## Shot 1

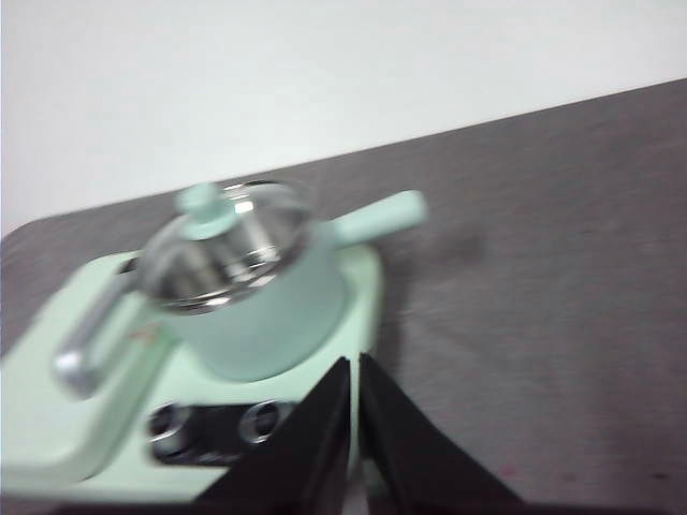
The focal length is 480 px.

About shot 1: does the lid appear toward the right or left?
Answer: left
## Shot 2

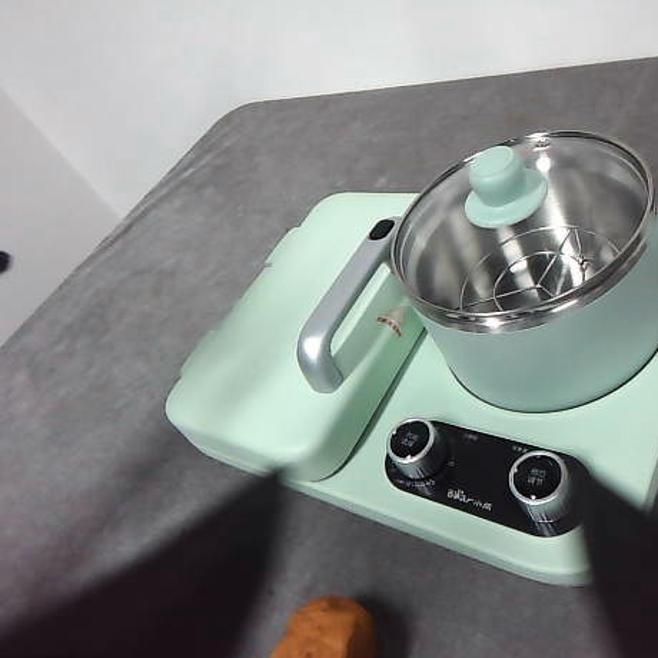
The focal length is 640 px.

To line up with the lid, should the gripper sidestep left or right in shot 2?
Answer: right
